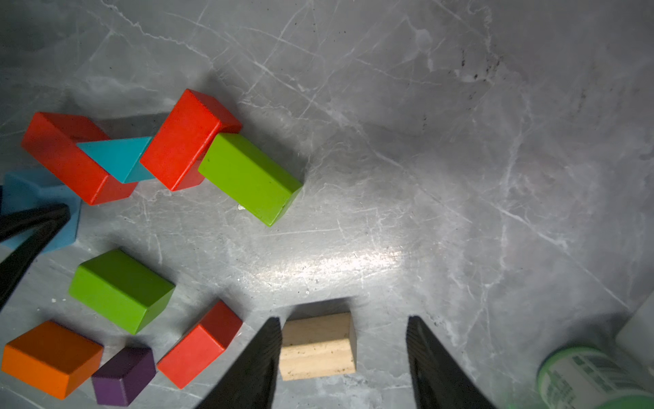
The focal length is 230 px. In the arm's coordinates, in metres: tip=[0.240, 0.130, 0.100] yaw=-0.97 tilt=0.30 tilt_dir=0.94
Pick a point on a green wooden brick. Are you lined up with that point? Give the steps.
Green wooden brick: pixel (249, 177)
Spot straight below the gripper: (346, 245)
Gap right in the image ≈ -0.063 m
Gap up in the image ≈ 0.054 m
Image right, in the arm's axes = (cos(yaw), sin(yaw)) = (cos(-0.97), sin(-0.97)) = (0.565, -0.825)
Image up, in the arm's axes = (-sin(yaw), cos(yaw)) = (0.825, 0.565)
Move = gap right · image right + gap up · image up = -0.063 · (0.565, -0.825) + 0.054 · (0.825, 0.565) = (0.009, 0.082) m
Target = tip + move = (0.240, 0.130) + (0.009, 0.082) = (0.249, 0.212) m
Distance to move = √(0.009² + 0.082²) = 0.082 m
Lined up (within 0.02 m)? 0.082 ≥ 0.02, so no
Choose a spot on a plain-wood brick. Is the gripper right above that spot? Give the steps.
Plain-wood brick: pixel (317, 345)
Spot straight below the gripper: (346, 245)
Gap right in the image ≈ -0.019 m
Gap up in the image ≈ -0.065 m
Image right, in the arm's axes = (cos(yaw), sin(yaw)) = (cos(-0.97), sin(-0.97)) = (0.565, -0.825)
Image up, in the arm's axes = (-sin(yaw), cos(yaw)) = (0.825, 0.565)
Move = gap right · image right + gap up · image up = -0.019 · (0.565, -0.825) + (-0.065) · (0.825, 0.565) = (-0.064, -0.021) m
Target = tip + move = (0.240, 0.130) + (-0.064, -0.021) = (0.176, 0.109) m
Distance to move = √((-0.064)² + (-0.021)²) = 0.067 m
Lined up (within 0.02 m)? 0.067 ≥ 0.02, so no
